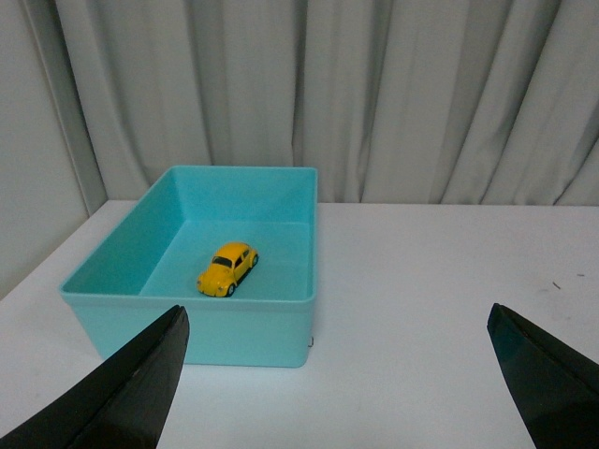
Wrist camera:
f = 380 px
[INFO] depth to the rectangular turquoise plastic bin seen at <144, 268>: 49 centimeters
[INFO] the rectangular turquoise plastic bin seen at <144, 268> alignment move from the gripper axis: 21 centimeters left and 22 centimeters down
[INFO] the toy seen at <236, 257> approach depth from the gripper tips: 32 centimeters
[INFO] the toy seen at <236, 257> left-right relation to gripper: left
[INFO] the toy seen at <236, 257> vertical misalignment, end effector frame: 20 centimeters down
